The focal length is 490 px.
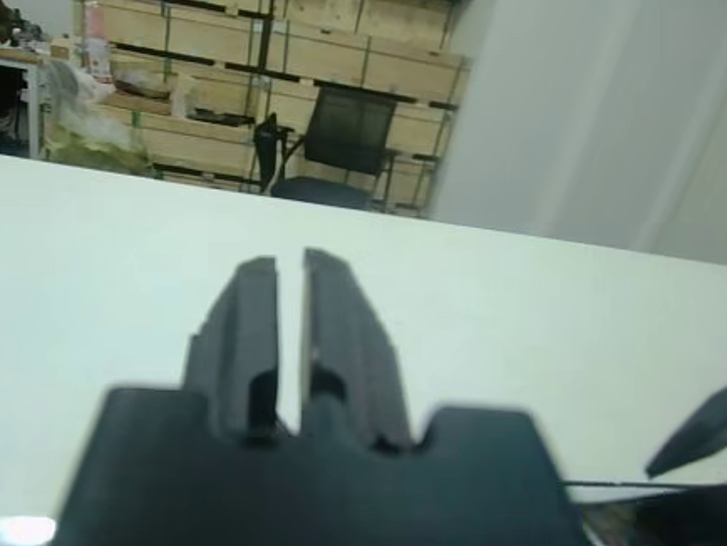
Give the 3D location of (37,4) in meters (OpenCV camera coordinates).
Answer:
(-2.110, -1.762, 3.047)

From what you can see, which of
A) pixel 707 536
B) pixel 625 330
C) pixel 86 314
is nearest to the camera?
pixel 707 536

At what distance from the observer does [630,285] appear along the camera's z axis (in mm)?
657

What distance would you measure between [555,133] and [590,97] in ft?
0.746

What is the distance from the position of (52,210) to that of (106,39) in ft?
9.692

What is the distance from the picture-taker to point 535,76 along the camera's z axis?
110.26 inches

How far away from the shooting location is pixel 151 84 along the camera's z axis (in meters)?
2.924

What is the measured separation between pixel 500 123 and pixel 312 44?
1135mm

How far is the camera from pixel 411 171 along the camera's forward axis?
3253mm

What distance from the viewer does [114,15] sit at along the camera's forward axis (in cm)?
280.2

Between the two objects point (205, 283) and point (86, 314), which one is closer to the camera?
point (86, 314)

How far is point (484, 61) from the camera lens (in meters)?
2.773

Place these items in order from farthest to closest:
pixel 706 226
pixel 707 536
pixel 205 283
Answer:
pixel 706 226
pixel 205 283
pixel 707 536

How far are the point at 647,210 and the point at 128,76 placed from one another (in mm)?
3090

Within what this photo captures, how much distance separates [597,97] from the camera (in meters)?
2.834

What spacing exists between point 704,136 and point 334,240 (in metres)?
3.020

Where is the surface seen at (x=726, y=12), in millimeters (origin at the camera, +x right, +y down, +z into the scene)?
(1762, -1272, 2726)

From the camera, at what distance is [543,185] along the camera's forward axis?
295.7cm

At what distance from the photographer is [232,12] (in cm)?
291.0

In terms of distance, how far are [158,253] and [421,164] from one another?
2.940m

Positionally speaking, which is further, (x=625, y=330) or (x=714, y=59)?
(x=714, y=59)

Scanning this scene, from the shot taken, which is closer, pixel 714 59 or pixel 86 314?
pixel 86 314

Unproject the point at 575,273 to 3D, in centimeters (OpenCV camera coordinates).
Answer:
(25.5, 0.3, 64.8)
